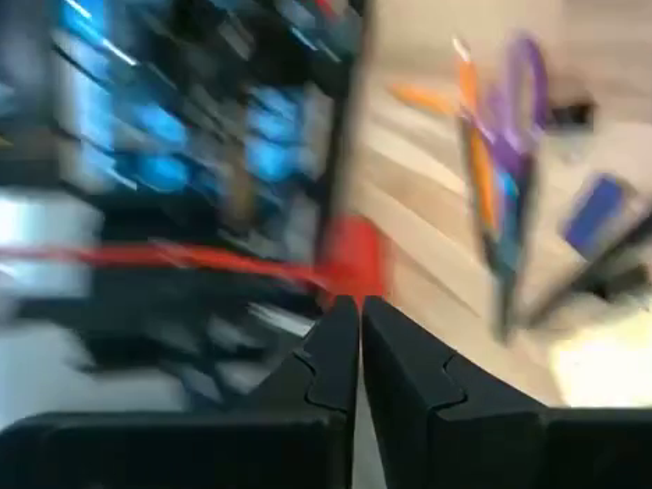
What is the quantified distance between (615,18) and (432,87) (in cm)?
19.3

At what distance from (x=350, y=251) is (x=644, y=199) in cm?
36.2

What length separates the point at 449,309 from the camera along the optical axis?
423 mm

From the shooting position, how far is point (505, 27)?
357 millimetres

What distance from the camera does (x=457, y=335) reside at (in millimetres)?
412

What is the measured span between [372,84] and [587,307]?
15.37 inches

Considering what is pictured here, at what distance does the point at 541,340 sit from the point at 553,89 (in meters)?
0.18

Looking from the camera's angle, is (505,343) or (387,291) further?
(387,291)

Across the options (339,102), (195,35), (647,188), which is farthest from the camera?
(339,102)

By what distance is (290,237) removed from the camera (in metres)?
0.71

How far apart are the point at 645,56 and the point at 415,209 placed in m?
0.25

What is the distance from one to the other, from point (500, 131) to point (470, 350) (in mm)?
185

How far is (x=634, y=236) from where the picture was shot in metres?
0.26

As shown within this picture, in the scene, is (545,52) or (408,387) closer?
(408,387)

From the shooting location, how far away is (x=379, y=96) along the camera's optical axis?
559mm

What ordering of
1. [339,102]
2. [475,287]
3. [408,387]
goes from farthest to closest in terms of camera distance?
1. [339,102]
2. [475,287]
3. [408,387]

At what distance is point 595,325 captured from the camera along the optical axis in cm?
28.3

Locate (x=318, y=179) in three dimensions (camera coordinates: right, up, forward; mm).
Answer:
(-11, 97, 677)

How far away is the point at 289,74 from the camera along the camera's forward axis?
594 millimetres

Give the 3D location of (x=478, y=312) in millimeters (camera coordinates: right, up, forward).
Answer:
(129, -58, 385)

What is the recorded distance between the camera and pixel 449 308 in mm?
423

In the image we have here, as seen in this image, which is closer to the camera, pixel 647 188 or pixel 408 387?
pixel 408 387

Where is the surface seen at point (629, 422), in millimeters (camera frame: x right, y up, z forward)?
(24, -14, 35)
